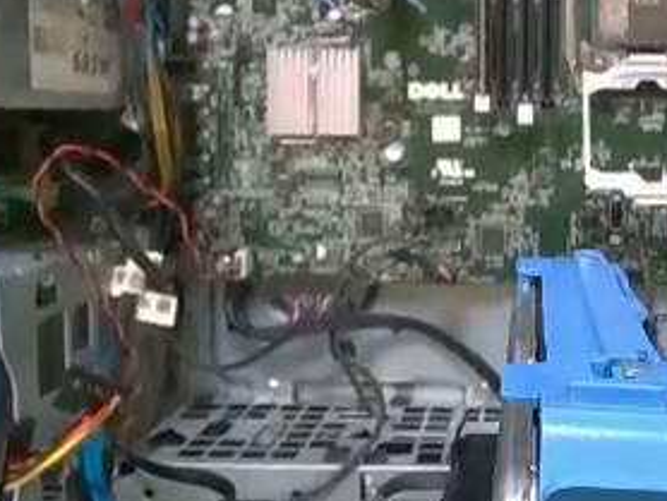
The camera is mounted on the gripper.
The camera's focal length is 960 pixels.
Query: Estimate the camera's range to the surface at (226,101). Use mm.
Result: 473 millimeters
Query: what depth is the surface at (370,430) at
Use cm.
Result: 44.5 centimeters
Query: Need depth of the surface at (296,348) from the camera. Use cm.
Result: 49.2 centimeters
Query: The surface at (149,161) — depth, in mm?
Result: 428 millimeters
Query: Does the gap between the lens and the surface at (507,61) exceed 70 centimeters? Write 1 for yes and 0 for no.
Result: 0
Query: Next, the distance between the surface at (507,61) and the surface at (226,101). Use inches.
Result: 5.4 inches
